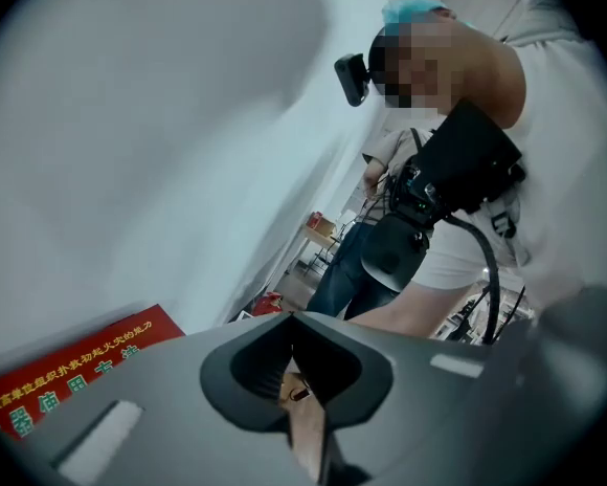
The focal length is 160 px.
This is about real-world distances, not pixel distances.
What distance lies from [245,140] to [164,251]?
0.191 m

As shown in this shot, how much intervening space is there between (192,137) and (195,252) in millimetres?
178

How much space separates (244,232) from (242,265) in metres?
0.161

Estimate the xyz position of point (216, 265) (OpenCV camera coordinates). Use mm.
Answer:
(-193, 51, 320)

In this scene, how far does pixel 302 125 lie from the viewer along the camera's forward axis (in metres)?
0.310

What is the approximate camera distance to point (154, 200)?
0.402ft

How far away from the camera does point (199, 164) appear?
153 millimetres

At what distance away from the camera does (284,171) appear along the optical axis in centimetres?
37.5

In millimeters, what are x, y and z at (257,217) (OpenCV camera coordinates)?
(-117, -66, 392)

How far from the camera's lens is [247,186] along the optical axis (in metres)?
0.273

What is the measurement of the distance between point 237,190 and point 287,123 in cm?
16.1

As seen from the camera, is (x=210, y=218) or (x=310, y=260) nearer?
(x=210, y=218)

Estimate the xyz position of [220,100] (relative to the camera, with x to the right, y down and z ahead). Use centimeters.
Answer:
(-8.8, -15.3, 12.0)

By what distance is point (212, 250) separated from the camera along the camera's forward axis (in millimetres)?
280

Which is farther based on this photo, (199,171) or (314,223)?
(314,223)

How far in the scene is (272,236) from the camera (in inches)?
24.03

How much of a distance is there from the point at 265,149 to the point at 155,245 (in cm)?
22.9

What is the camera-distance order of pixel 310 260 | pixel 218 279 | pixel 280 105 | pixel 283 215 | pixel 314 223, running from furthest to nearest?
pixel 310 260
pixel 314 223
pixel 283 215
pixel 218 279
pixel 280 105

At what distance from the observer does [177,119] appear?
9.7 cm

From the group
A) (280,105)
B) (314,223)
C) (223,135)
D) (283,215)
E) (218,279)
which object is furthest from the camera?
(314,223)

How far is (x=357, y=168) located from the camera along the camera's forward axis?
2157mm

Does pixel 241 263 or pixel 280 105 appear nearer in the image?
pixel 280 105

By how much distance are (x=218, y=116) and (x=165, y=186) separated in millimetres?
96
